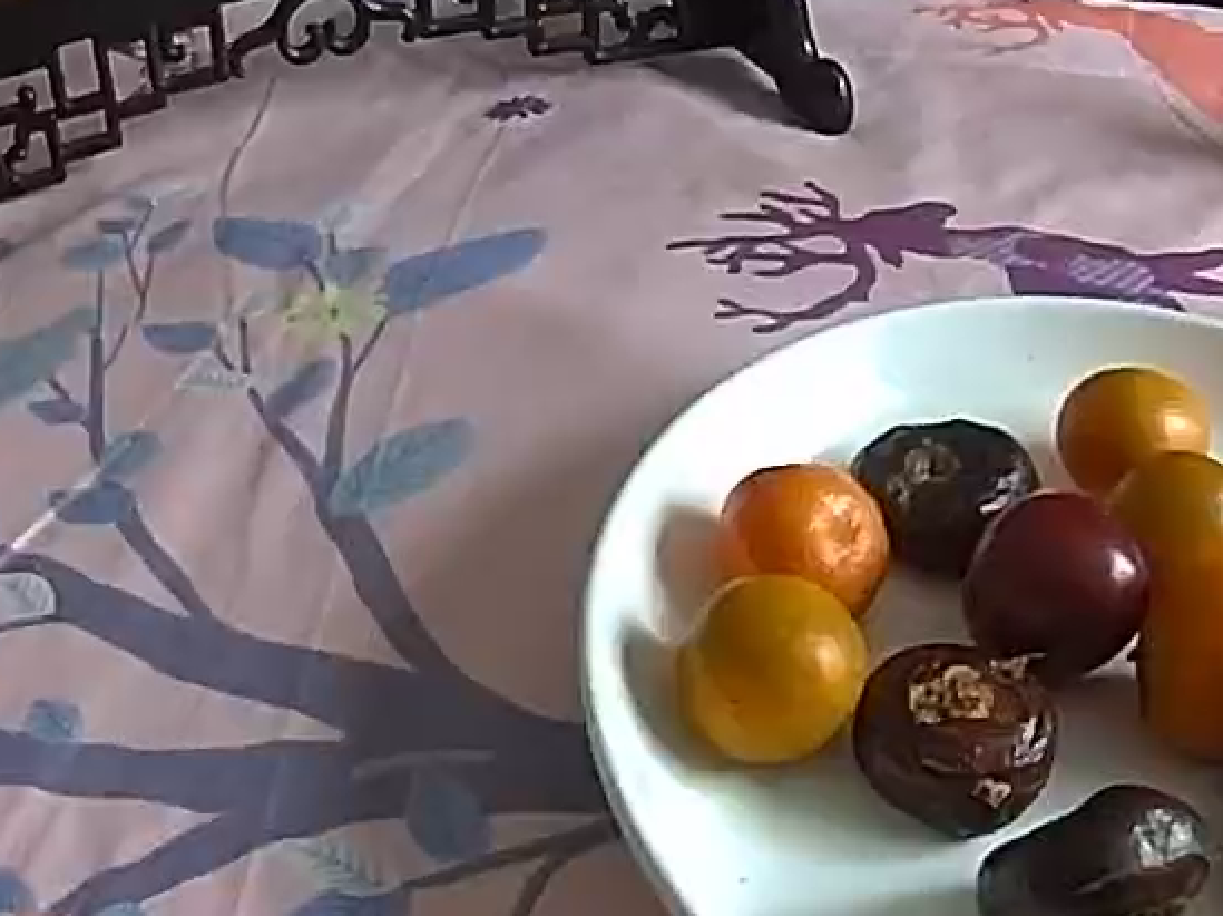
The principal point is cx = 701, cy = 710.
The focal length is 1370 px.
Input: In cm, what is the displacement from the camera's optical center to the large dark chestnut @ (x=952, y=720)? Use the axes x right, y down, z forward.
Output: (4.6, 1.7, 25.9)
